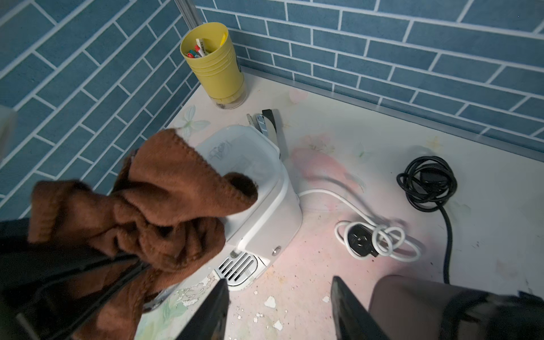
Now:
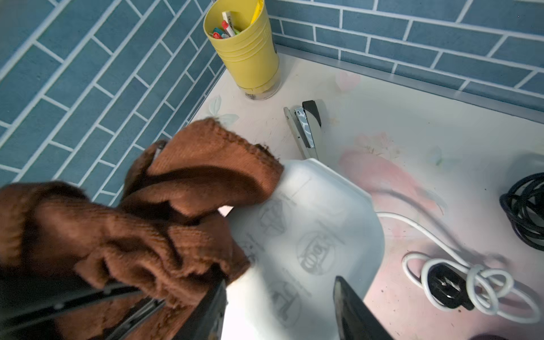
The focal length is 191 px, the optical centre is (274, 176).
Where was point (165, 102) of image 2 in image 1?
[144, 109]
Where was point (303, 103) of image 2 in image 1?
[263, 111]
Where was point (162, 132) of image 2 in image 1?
[140, 135]
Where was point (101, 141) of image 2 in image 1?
[82, 139]
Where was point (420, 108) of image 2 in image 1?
[349, 116]
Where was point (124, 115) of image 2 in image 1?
[106, 117]
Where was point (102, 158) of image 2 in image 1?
[81, 154]
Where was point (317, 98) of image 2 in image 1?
[274, 108]
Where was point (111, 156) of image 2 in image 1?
[90, 153]
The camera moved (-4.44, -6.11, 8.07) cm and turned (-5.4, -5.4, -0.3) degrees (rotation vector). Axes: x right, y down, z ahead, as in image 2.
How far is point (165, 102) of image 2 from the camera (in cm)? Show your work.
Match in image 1: (144, 109)
Lens distortion: small
Corrected for the turn = (144, 109) rotated by (5.4, 5.4, 0.3) degrees = (165, 92)
Disparity in y = 92 - 102 = -10 px
Pixels from centre = 92 - 176 = -84 px
Depth = (focal length * move down - pixels from centre * move ahead) / disparity = (191 * (-6.11) - (-84) * 8.07) / (-10) = (-1167.01 - (-677.88)) / (-10) = -489.13 / (-10) = 48.9 cm
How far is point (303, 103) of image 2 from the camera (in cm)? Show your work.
Match in image 1: (263, 111)
Lens distortion: small
Corrected for the turn = (263, 111) rotated by (5.4, 5.4, 0.3) degrees = (281, 90)
Disparity in x = 281 - 303 = -22 px
Pixels from centre = 281 - 274 = 7 px
Depth = (focal length * move right - pixels from centre * move ahead) / disparity = (191 * (-4.44) - 7 * 8.07) / (-22) = (-848.04 - 56.49) / (-22) = -904.53 / (-22) = 41.1 cm
